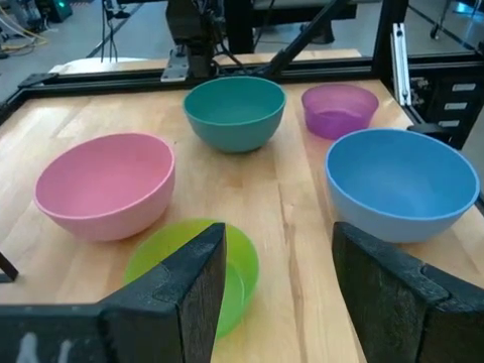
**Question:** Does the green bowl at pixel (169, 238) come before or after the image centre in a left-to-right scan?
**Answer:** before

**Question:** To slide the green bowl at pixel (169, 238) toward the centre of the photo, which side of it should I push, right or left?
**Answer:** left

**Question:** Hit the pink bowl at pixel (106, 183) from its right side, as seen in the image: would it move toward the picture's middle?
**Answer:** no

**Question:** Suppose a robot drags the pink bowl at pixel (106, 183) a little to the left. Relative to the image, is that away from the centre or toward the centre?
**Answer:** away from the centre

